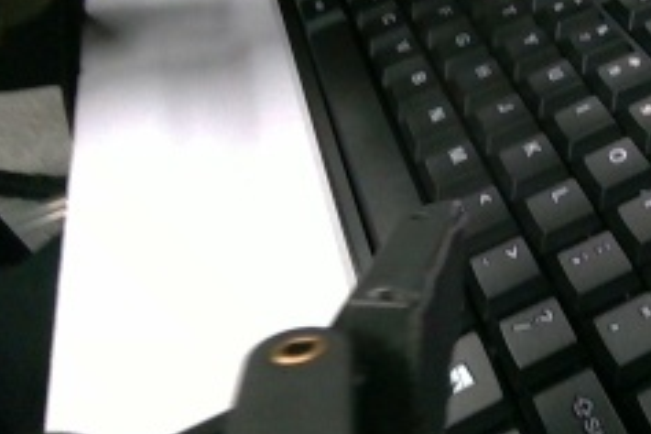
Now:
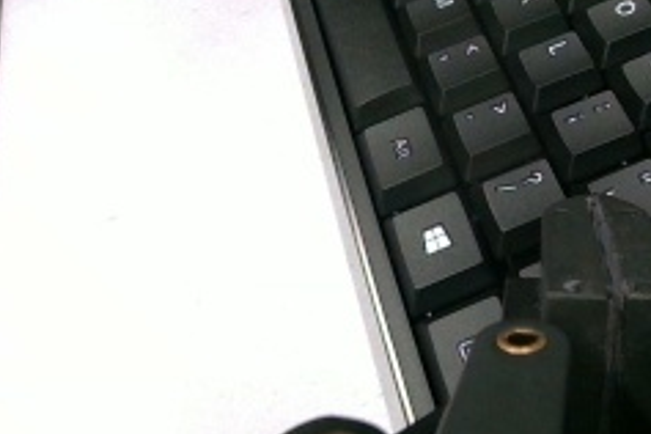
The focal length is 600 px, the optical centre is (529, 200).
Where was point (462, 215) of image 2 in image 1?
[482, 353]
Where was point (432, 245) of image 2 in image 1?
[457, 385]
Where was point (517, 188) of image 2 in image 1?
[531, 326]
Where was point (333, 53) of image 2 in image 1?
[362, 206]
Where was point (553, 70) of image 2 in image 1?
[557, 215]
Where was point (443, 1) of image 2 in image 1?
[457, 156]
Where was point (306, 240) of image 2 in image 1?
hidden
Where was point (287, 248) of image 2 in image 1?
hidden
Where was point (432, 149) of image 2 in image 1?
[454, 292]
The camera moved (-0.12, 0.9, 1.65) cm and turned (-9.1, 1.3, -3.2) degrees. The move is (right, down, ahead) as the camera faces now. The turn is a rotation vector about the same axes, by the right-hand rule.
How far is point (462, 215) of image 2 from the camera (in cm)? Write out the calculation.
Same point in image 1: (482, 353)
Lens distortion: small
Without the rotation = (482, 353) rotated by (9.1, -1.3, 3.2) degrees = (464, 252)
Shift in y = 252 - 215 = 37 px
Pixels from centre = 252 - 200 = 52 px
Depth = (focal length * move down - pixels from centre * move ahead) / shift = (600 * 0.9 - 52 * 1.65) / 37 = (540 - 85.8) / 37 = 454.2 / 37 = 12.3 cm
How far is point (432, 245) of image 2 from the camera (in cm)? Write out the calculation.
Same point in image 1: (457, 385)
Lens distortion: small
Without the rotation = (457, 385) rotated by (9.1, -1.3, 3.2) degrees = (439, 281)
Shift in y = 281 - 245 = 36 px
Pixels from centre = 281 - 200 = 81 px
Depth = (focal length * move down - pixels from centre * move ahead) / shift = (600 * 0.9 - 81 * 1.65) / 36 = (540 - 133.65) / 36 = 406.35 / 36 = 11.3 cm
